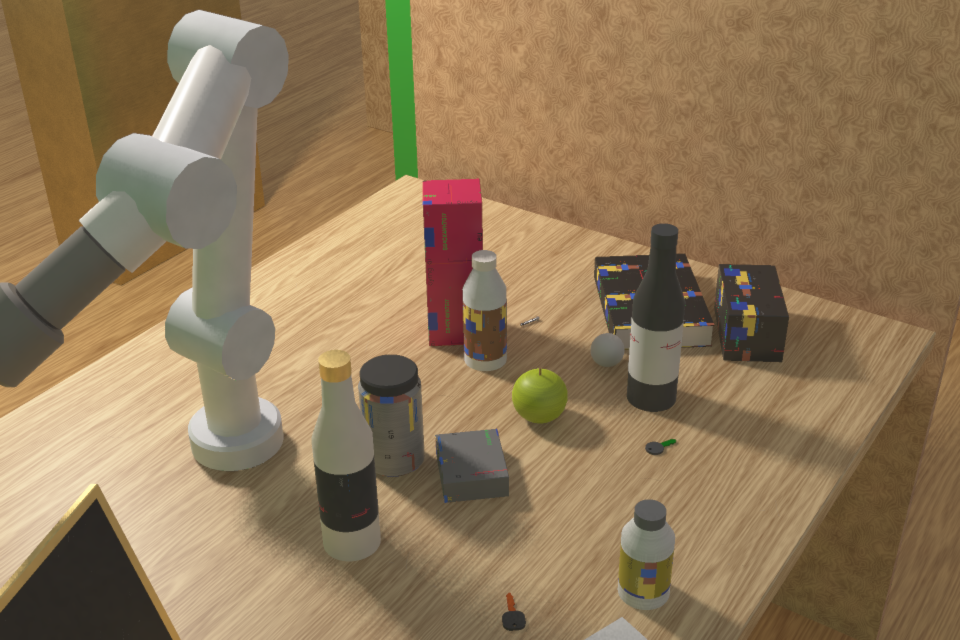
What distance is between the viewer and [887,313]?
63.98 inches

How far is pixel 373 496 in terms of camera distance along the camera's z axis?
3.863 feet

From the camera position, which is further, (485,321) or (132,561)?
(485,321)

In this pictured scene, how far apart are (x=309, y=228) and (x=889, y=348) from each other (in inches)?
76.48

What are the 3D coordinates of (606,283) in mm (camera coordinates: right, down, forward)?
(172, -50, 1595)

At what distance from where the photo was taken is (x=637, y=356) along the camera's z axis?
4.513 feet

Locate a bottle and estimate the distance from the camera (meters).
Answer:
(657, 327), 1.341 meters

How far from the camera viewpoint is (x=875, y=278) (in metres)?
1.611

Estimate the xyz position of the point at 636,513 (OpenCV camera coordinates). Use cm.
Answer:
(14.7, 18.1, 110.0)

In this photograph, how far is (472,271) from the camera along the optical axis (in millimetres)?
1432

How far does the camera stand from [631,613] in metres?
1.136

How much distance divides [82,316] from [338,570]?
182.1cm

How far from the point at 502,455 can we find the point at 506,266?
467 millimetres

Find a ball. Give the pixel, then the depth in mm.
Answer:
(607,350), 1459 mm

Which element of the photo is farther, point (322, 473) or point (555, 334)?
point (555, 334)

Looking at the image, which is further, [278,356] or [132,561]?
[278,356]

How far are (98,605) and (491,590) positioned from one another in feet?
1.240

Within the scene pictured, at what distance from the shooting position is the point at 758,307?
147.0 centimetres

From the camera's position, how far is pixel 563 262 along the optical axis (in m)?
1.711
